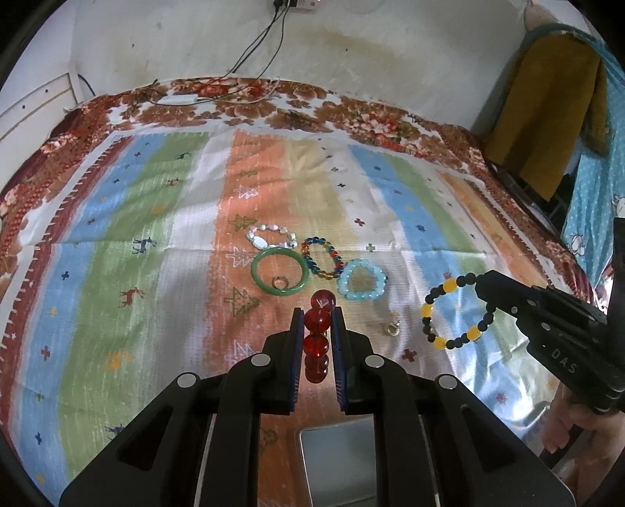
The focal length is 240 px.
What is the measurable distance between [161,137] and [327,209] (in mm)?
467

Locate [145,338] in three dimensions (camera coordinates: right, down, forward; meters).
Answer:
(-0.177, 0.084, 0.193)

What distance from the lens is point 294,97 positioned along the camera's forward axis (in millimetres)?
730

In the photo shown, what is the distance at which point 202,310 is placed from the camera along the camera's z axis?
235 millimetres

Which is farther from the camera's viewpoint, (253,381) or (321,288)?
(321,288)

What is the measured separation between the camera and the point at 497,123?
76.0 centimetres

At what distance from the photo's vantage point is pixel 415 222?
44.9 centimetres

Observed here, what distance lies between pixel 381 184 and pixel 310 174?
0.170 meters

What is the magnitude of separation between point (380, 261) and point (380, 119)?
721mm

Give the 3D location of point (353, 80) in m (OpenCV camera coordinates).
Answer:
(0.154, -0.741, 0.793)

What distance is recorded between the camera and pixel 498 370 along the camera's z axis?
0.862 feet

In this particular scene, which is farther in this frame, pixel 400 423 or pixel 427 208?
pixel 427 208

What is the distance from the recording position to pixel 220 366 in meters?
0.201

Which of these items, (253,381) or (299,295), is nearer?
(253,381)

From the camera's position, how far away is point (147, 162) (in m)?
0.382

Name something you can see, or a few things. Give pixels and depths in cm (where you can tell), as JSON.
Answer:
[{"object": "striped bedspread", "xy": [117, 242], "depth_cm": 25.1}, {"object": "black-and-yellow bead bracelet", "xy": [457, 312]}, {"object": "green bangle", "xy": [279, 272]}]

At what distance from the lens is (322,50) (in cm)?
67.4

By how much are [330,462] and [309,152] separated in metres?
0.580
